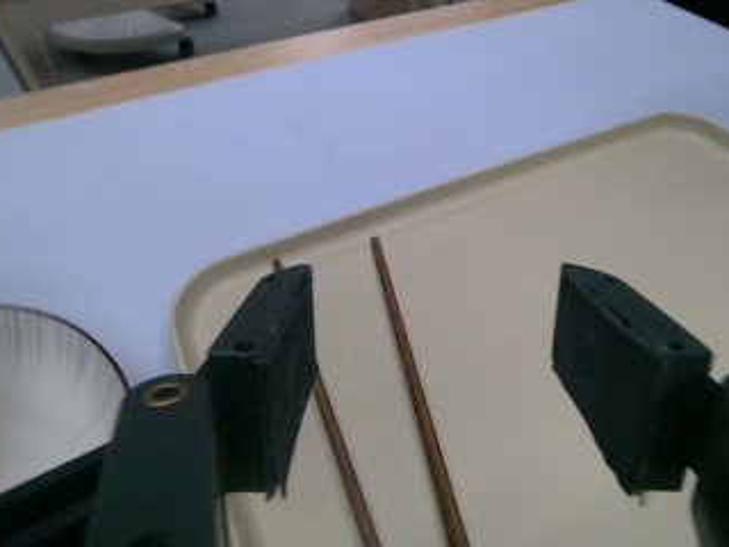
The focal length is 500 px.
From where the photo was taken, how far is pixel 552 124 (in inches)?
14.14

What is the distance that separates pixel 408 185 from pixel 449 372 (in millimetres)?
136

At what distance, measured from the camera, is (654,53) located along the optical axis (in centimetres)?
43.7

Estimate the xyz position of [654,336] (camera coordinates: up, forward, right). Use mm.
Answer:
(-9, 72, 44)

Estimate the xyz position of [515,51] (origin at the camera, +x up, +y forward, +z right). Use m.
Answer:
(0.202, 0.443, 0.138)

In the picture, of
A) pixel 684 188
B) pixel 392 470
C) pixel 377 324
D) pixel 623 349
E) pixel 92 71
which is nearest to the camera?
pixel 623 349

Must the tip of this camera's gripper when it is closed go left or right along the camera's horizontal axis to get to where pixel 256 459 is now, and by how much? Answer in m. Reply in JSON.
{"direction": "left", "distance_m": 0.031}

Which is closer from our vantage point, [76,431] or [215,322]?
[76,431]

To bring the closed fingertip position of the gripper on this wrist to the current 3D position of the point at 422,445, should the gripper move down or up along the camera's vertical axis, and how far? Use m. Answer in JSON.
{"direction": "down", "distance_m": 0.062}

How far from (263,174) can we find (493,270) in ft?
0.526

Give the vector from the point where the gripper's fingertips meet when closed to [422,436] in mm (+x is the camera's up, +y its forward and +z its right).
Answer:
(-59, 89, 9)

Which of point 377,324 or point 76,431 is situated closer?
point 76,431

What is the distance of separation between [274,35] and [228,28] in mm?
185

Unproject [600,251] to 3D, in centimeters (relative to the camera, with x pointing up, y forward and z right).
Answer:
(1.2, 27.0, 13.2)

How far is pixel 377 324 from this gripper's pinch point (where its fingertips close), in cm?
12.8

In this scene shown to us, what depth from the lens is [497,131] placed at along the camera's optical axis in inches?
13.93

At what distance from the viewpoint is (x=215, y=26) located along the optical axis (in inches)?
73.50

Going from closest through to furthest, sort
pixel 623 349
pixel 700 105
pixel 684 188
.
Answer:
pixel 623 349
pixel 684 188
pixel 700 105

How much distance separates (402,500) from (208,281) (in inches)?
5.52

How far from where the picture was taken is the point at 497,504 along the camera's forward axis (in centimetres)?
18.4

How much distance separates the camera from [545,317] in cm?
24.1

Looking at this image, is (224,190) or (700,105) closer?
(224,190)

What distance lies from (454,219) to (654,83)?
0.830 ft

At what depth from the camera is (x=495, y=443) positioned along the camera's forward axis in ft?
0.655

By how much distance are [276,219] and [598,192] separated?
19.9 cm

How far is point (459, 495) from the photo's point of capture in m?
0.186

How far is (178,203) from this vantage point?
12.01 inches
